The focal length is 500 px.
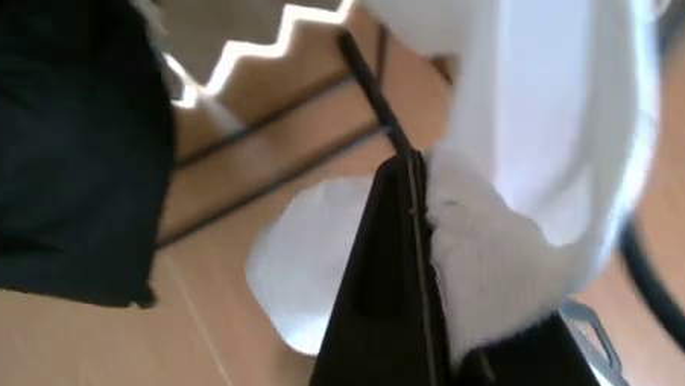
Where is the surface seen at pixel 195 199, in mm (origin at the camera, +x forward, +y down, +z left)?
(1318, 15, 373)

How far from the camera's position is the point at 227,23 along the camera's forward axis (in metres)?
1.212

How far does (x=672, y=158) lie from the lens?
4.197 feet

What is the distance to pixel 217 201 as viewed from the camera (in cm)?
131.4

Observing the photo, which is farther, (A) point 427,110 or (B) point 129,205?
(A) point 427,110

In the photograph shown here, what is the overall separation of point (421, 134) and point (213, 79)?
0.567 metres

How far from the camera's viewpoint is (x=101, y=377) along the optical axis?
126.9 centimetres

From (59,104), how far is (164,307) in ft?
3.096

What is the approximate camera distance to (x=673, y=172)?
4.182 feet

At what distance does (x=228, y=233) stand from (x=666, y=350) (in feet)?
3.815

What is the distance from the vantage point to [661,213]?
126.1 centimetres

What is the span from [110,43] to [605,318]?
1254 millimetres

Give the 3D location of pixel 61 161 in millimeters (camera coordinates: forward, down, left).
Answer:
(450, -27, 240)

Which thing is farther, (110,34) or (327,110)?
(327,110)

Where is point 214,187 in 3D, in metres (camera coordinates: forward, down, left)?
(1.319, -0.016, 0.324)

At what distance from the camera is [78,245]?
0.488 meters

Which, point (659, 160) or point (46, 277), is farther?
point (659, 160)

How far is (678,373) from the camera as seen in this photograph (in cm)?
120.5

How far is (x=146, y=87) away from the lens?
56.2cm

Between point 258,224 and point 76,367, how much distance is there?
55.4 centimetres

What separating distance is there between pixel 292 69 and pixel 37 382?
995mm
